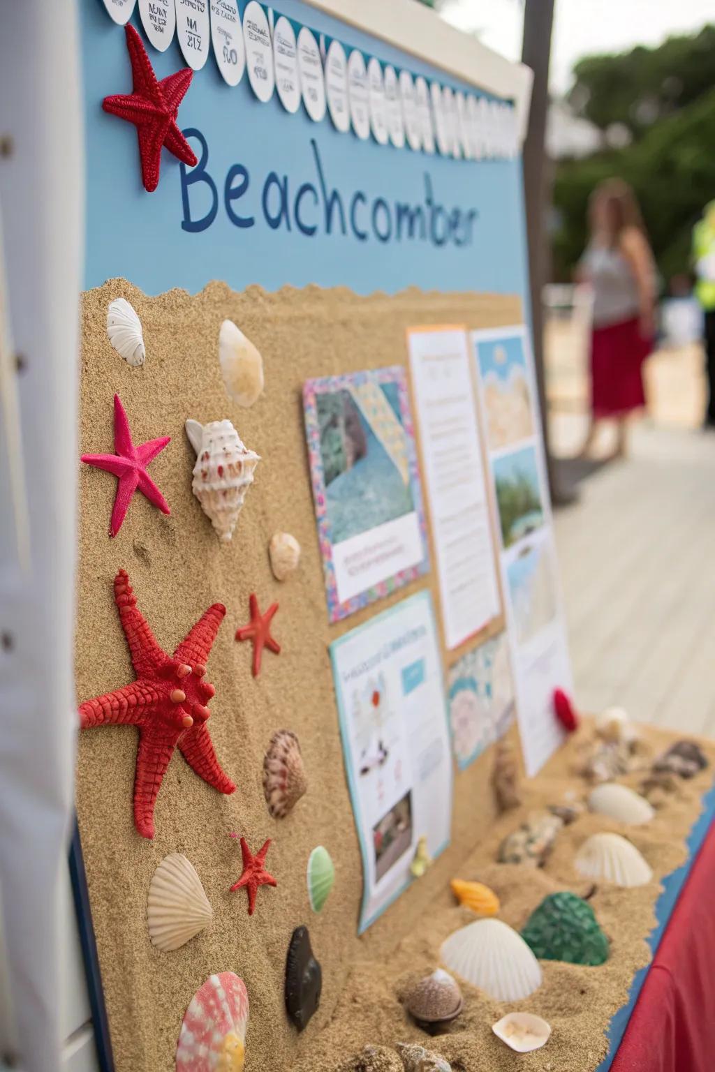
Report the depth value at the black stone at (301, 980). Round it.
44 in

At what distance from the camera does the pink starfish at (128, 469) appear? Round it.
39 in

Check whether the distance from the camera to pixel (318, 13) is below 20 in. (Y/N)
N

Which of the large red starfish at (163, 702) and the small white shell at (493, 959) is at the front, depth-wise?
the large red starfish

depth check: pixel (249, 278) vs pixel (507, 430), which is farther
pixel (507, 430)

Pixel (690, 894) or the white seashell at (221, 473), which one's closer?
the white seashell at (221, 473)

